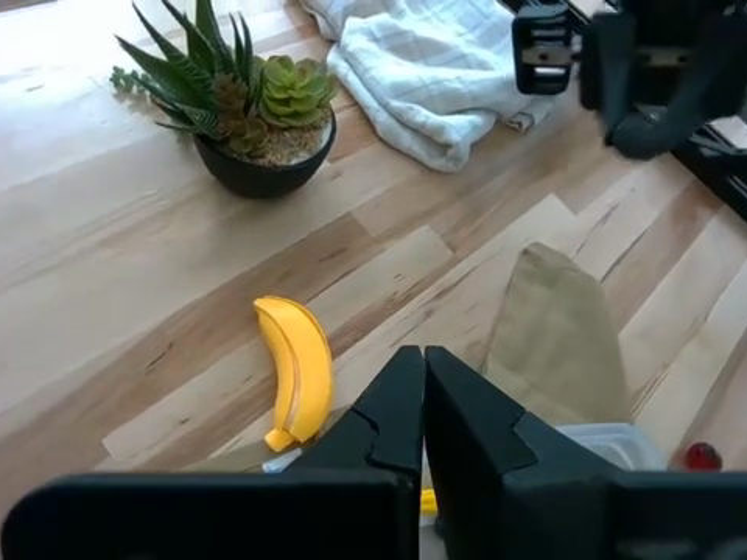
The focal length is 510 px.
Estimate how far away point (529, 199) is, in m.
0.483
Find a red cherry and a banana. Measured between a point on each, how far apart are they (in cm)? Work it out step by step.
Red cherry: at (704, 459), depth ≈ 38.5 cm
Banana: at (290, 325), depth ≈ 31.6 cm
Offset across the image ≈ 32.4 cm
Depth offset = 38.5 − 31.6 = 6.9 cm
Total distance = √(offset across the image² + depth offset²) = √(32.4² + 6.9²) = 33.1 cm
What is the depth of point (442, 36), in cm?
50.4
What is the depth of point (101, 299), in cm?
31.6
